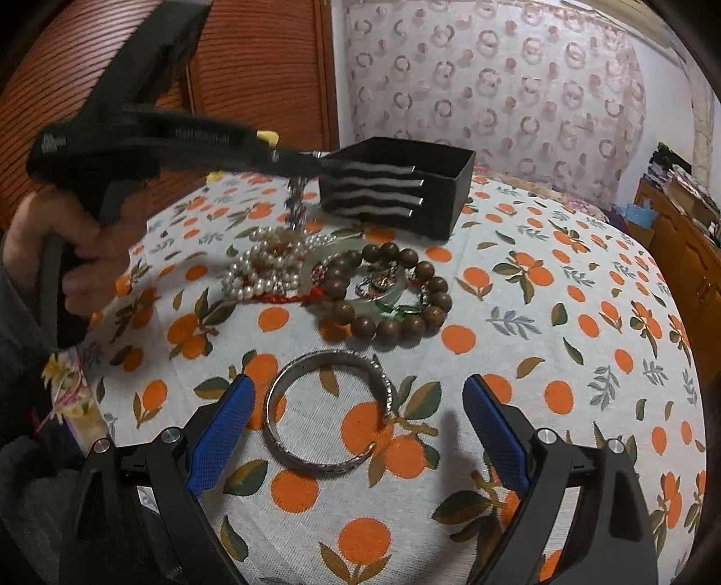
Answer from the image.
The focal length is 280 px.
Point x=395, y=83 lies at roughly 1614 millimetres from the camera.
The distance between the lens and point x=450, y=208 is 200 millimetres.
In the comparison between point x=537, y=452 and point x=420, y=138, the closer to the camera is point x=537, y=452.
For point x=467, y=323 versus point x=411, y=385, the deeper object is point x=467, y=323.
